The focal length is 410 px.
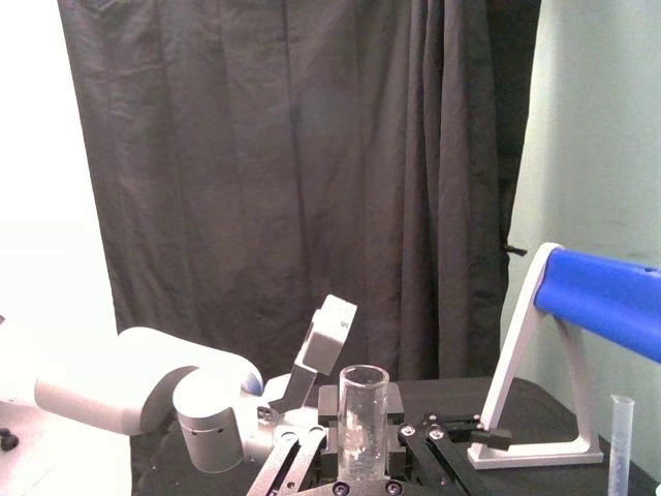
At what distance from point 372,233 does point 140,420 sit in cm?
84.1

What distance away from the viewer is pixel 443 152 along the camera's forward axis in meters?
0.861

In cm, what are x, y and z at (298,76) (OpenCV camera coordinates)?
(-10.0, -49.9, 113.9)

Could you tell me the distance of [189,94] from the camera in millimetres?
1206

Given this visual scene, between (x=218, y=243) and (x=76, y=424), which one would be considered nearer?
(x=218, y=243)

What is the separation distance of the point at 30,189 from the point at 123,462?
104.3cm

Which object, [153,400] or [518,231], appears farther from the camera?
[518,231]

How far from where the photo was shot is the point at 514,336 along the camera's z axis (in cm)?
47.9

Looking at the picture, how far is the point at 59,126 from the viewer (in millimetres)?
1372

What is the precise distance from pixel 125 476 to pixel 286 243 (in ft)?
3.336

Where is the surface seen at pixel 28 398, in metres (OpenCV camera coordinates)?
(-0.291, 0.137, 0.383)

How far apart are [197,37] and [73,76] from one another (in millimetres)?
437

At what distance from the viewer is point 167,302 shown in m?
1.323

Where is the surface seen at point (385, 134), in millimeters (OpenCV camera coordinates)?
(137, -320, 1086)

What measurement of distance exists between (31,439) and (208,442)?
1811mm

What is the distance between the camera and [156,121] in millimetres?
1239

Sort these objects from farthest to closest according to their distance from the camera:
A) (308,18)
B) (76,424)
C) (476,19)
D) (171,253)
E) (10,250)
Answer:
(76,424)
(10,250)
(171,253)
(308,18)
(476,19)

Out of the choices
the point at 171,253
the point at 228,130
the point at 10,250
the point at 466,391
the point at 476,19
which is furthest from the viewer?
the point at 10,250

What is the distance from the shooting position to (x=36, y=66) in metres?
1.342

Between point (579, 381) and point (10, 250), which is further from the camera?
point (10, 250)

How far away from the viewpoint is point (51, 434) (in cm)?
166.9

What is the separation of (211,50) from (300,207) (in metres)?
0.524

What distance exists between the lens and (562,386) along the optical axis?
3.620 feet
